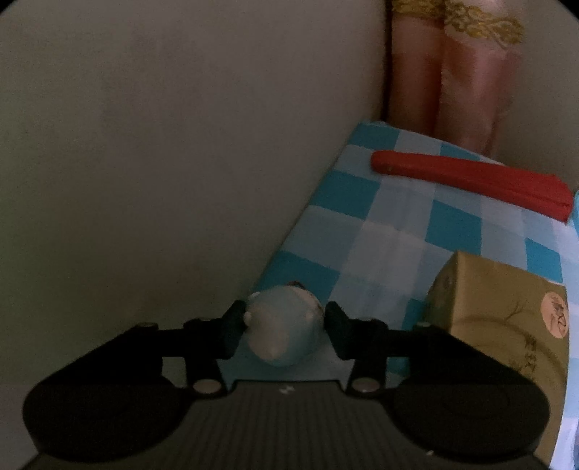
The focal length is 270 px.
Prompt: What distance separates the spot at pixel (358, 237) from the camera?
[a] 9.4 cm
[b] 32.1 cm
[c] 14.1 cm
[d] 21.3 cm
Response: d

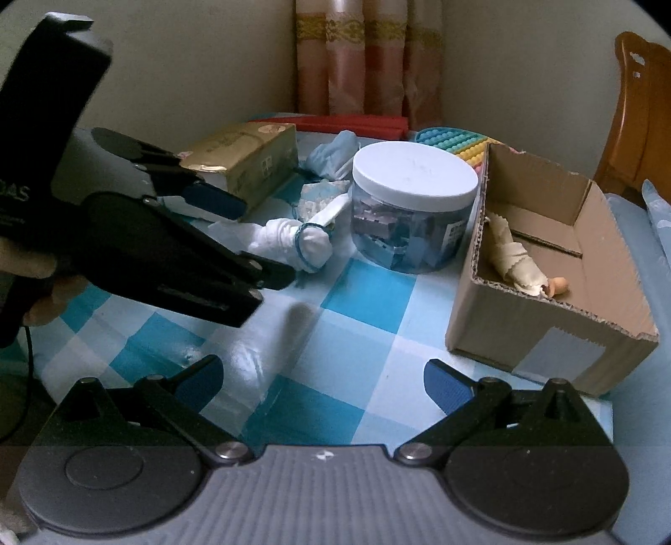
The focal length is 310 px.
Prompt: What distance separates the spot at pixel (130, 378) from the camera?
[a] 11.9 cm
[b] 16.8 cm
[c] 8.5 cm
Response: b

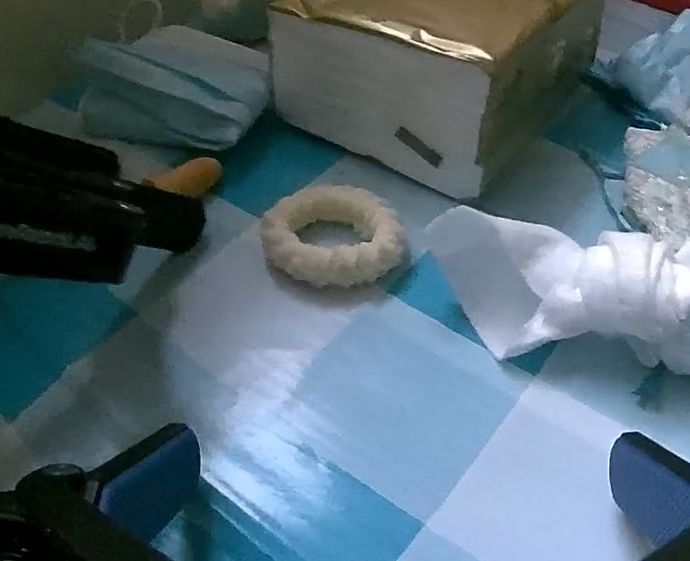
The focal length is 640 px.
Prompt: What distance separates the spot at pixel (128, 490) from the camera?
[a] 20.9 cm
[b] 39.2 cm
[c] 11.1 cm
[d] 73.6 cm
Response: c

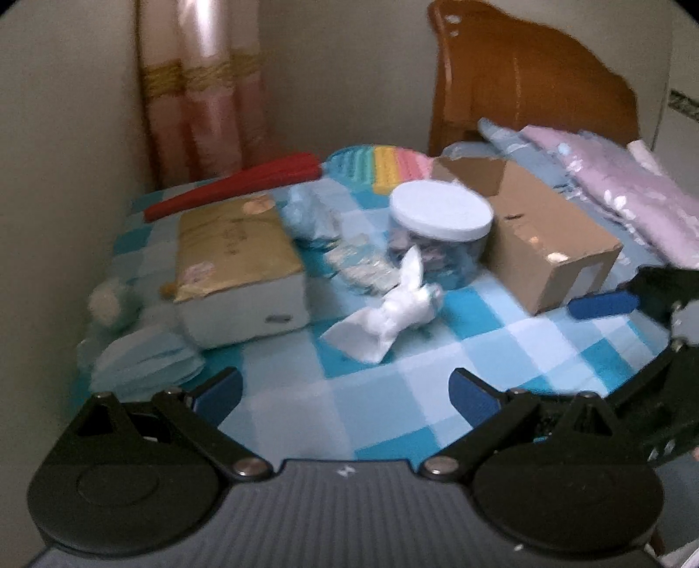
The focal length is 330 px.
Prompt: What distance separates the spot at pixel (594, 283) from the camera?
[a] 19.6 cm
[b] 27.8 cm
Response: b

